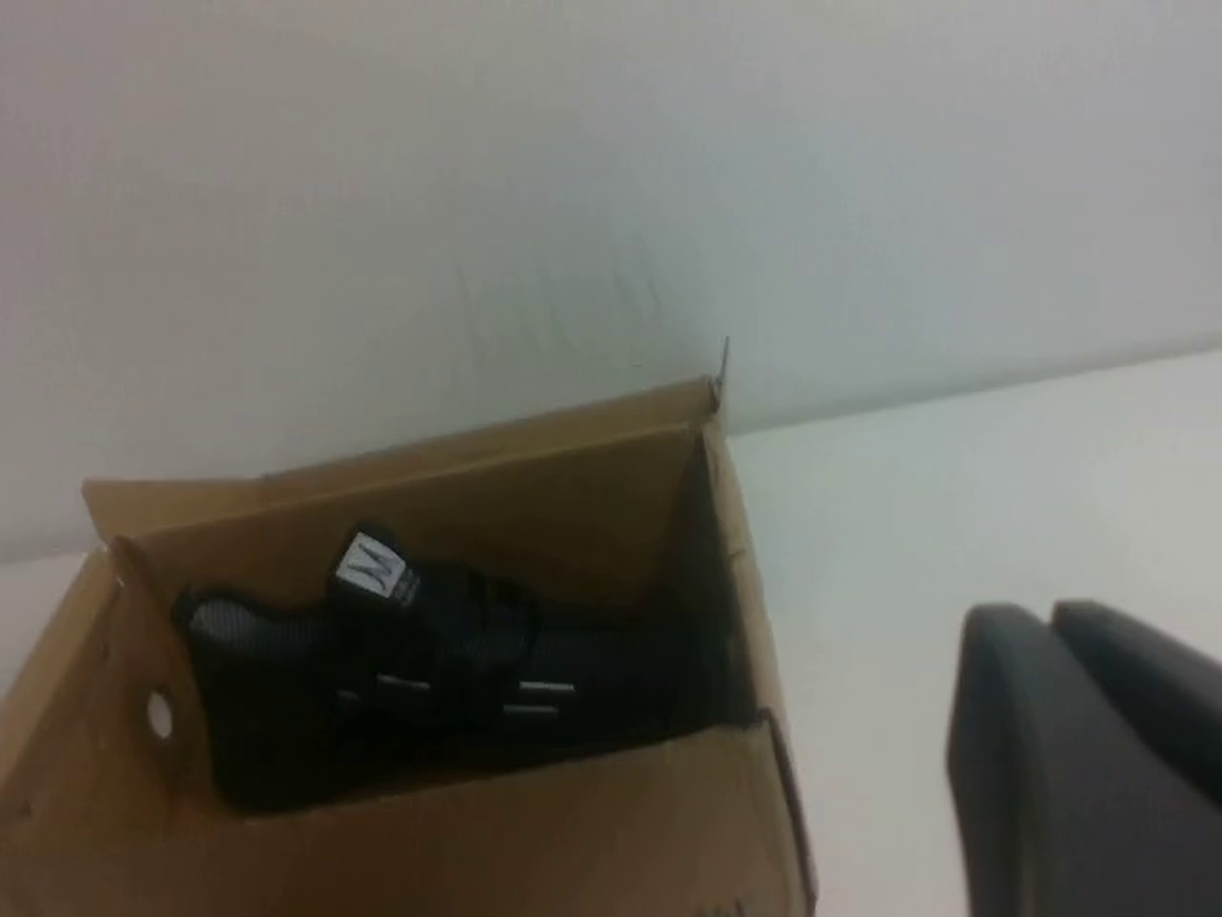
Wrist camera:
(1) How much jaw opening does the white tongue label seen at [371, 564] require in inches? Digits only.
Solution: 1.1
(2) Camera distance of the white tongue label seen at [371, 564] in inches? Digits only.
Solution: 21.5
